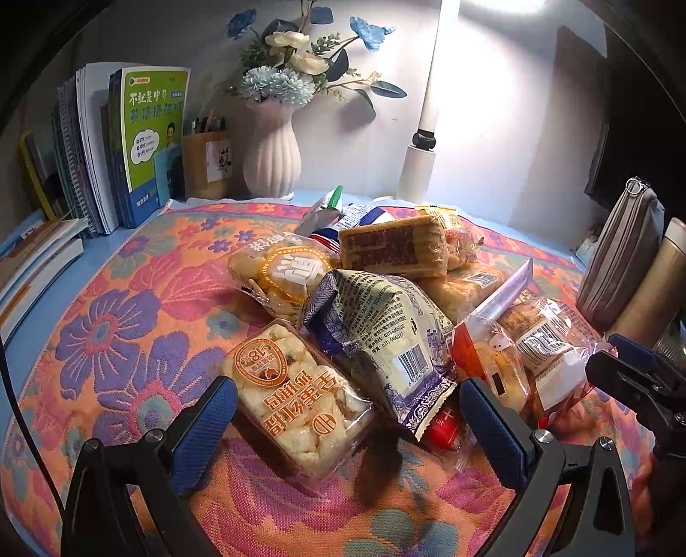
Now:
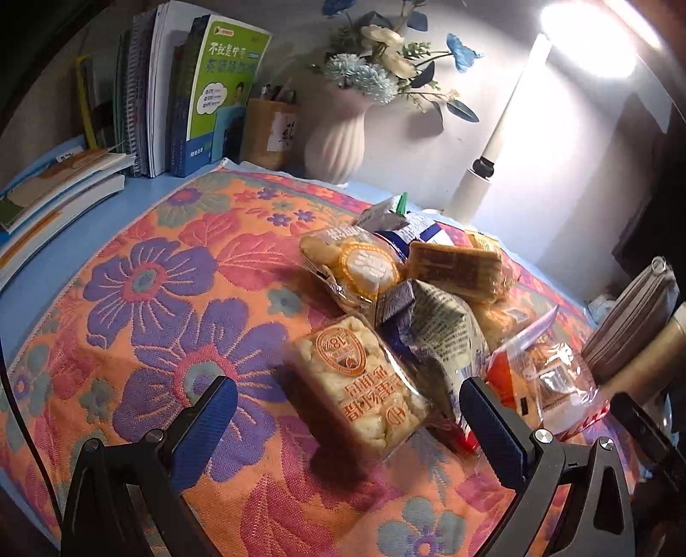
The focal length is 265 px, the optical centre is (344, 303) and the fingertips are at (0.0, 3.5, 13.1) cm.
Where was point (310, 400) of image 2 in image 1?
[243, 419]
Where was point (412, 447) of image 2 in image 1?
[373, 453]
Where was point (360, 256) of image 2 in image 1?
[284, 261]
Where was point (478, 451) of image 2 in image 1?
[455, 446]
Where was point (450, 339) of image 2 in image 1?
[380, 325]
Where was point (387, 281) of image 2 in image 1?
[316, 279]
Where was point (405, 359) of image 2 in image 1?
[337, 358]
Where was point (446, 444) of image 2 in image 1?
[416, 443]
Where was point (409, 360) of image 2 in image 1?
[342, 359]
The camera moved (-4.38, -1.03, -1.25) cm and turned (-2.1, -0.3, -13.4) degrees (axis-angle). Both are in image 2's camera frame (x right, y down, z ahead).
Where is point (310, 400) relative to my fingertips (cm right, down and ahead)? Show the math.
In image 1: (243, 419)
Lens distortion: too large to triangulate
Estimated depth ≈ 14.4 cm
Right of the camera ≈ -1.9 cm
Down from the camera ≈ 5.6 cm
Offset = (right, down, depth) - fingertips = (-1.9, 5.6, 14.4) - (0.0, 3.5, 13.1) = (-1.9, 2.1, 1.3) cm
Is that point where the fingertips would close? no
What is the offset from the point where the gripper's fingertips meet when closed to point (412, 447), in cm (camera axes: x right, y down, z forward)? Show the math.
In image 1: (373, 453)
Lens distortion: too large to triangulate
Estimated depth ≈ 14.0 cm
Right of the camera ≈ 4.1 cm
Down from the camera ≈ 8.8 cm
Offset = (right, down, depth) - fingertips = (4.1, 8.8, 14.0) - (0.0, 3.5, 13.1) = (4.1, 5.3, 0.9) cm
Is that point where the fingertips would close? no
